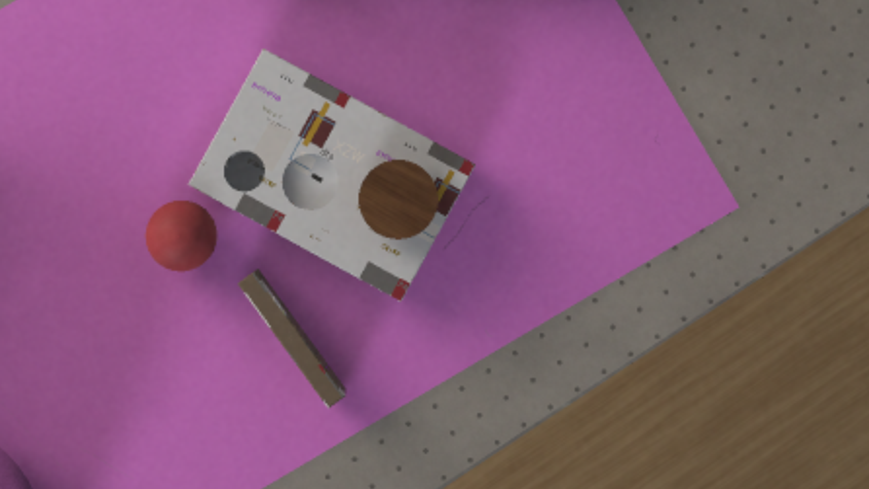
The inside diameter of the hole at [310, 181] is 3 cm.
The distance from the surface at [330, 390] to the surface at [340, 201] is 9 cm.
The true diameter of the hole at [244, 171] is 2 cm.
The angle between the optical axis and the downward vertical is 3 deg.
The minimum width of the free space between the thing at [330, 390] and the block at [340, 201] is 2 cm.
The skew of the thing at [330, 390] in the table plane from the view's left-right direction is 54 deg.
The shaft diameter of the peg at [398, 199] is 4 cm.
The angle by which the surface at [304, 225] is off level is 0 deg.
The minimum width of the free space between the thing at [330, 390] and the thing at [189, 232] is 2 cm.
